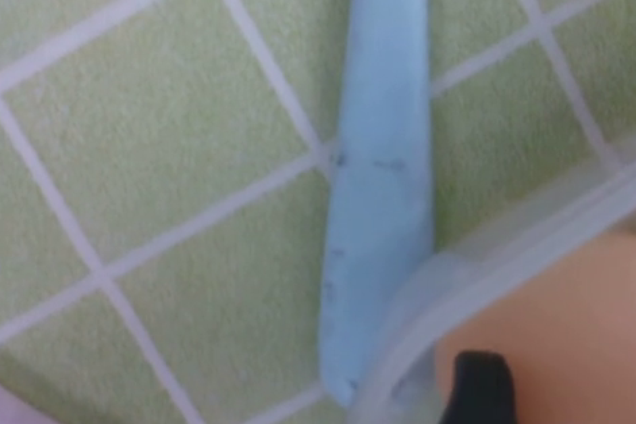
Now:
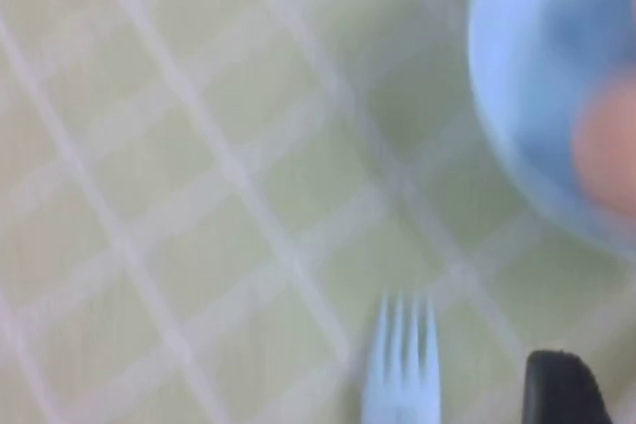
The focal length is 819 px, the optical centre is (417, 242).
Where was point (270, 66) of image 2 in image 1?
out of view
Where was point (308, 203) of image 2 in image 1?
out of view
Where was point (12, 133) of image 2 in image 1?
out of view
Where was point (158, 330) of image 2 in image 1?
out of view
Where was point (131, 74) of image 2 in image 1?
out of view
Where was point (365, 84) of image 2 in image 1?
out of view
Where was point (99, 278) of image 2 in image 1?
out of view
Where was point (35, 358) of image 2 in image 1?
out of view
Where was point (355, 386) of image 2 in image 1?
out of view
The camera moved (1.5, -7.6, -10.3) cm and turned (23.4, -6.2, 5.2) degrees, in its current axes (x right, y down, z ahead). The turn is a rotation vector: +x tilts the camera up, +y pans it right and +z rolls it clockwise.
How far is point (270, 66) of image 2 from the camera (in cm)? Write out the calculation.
Match in image 1: out of view, so can't triangulate
Depth ≈ 33.2 cm
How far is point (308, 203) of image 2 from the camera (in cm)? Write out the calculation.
Match in image 1: out of view, so can't triangulate
Depth ≈ 31.5 cm
